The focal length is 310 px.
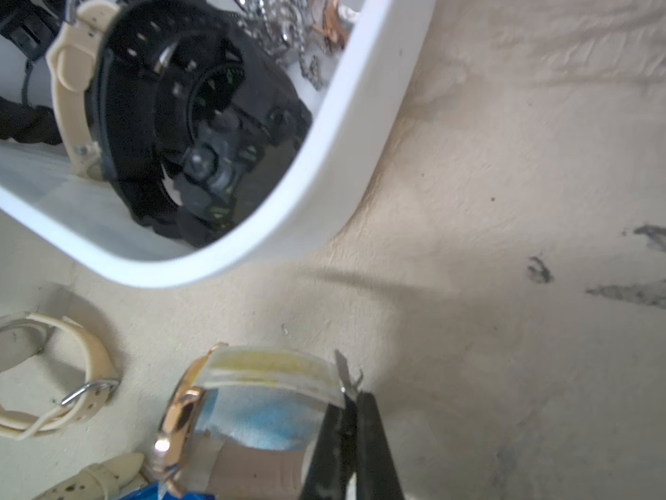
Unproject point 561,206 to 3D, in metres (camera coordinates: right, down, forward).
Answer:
(0.080, -0.014, 0.106)

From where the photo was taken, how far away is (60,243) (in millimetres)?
90

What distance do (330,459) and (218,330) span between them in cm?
9.4

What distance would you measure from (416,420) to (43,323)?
0.672 ft

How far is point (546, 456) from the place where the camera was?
0.331ft

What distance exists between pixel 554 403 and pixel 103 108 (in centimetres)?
18.3

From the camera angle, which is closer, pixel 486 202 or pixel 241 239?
pixel 241 239

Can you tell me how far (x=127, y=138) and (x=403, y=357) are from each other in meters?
0.13

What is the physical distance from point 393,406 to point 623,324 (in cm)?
8.1

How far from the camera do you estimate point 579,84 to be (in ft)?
0.35

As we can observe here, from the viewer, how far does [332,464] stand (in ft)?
0.23

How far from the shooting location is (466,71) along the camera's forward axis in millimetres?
122

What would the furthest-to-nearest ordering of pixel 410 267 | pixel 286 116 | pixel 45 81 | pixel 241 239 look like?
pixel 45 81, pixel 410 267, pixel 286 116, pixel 241 239

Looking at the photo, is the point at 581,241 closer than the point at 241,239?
No

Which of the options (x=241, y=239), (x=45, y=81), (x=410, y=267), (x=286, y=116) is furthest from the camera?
(x=45, y=81)

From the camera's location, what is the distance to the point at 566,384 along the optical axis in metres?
0.10

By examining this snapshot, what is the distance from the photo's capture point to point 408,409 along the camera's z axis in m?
0.12

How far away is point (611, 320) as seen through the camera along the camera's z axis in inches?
3.87

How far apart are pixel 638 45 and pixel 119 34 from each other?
0.598 feet

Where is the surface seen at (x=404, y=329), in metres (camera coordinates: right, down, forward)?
(0.028, 0.028, 0.121)

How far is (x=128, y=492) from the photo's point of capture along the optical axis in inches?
5.42

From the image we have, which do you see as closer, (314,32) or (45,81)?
(314,32)

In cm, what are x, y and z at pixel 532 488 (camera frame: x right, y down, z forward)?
(6.5, 7.2, 10.1)
